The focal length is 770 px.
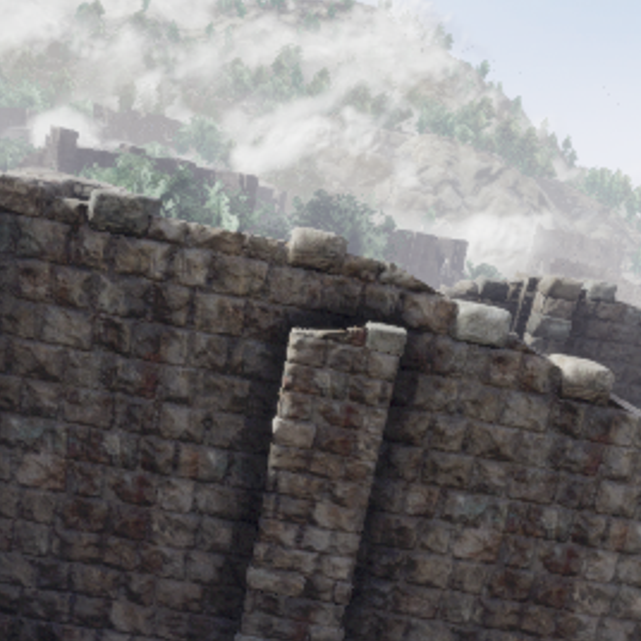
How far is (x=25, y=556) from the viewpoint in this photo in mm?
9851

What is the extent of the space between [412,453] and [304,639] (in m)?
2.83

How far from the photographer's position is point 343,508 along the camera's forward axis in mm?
9243

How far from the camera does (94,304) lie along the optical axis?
9365 millimetres

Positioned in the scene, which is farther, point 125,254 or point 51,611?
point 51,611

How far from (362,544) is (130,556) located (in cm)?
305

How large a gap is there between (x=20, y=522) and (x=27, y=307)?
9.19 ft

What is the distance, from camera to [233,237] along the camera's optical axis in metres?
9.25

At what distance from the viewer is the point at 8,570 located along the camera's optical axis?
389 inches

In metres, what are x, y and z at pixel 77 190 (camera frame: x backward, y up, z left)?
(-13.52, 2.04, 4.02)

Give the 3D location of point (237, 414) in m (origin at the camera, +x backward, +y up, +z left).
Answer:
(-9.52, -1.23, 1.02)

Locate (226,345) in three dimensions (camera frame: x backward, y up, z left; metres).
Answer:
(-9.41, -0.37, 1.13)

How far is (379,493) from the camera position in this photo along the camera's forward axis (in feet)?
31.6

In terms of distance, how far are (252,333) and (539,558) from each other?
4.79 metres

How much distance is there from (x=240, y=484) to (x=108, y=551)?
6.52ft

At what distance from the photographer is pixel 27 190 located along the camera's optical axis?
360 inches

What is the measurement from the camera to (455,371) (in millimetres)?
9420

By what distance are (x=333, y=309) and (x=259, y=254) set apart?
1076mm

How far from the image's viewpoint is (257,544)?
30.6ft
